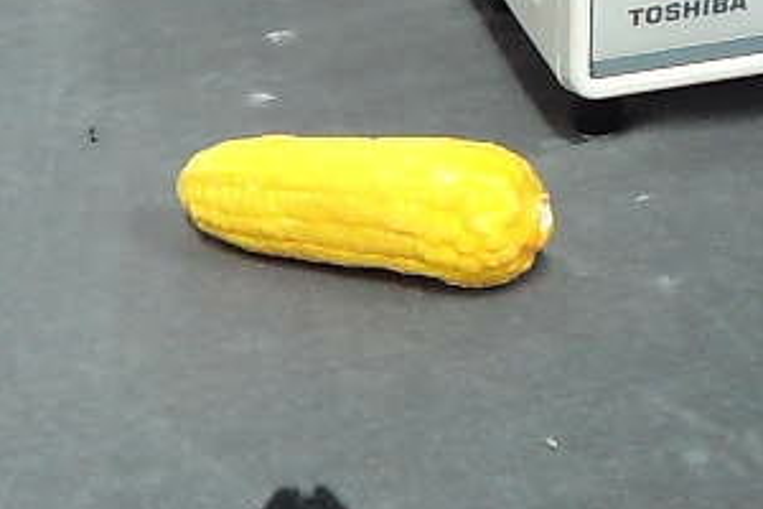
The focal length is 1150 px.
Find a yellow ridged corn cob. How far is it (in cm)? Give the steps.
Pixel: (420, 204)
Edge pixels: (356, 265), (377, 137)
Size in the image = √((377 − 356)² + (265 − 137)²) = 130 px
Physical size ≈ 4.2 cm
Depth = focal length × physical size / size in the image = 1150 × 4.2 / 130 = 37.2 cm
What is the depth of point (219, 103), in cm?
51.5
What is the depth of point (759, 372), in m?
0.316
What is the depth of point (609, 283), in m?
0.360
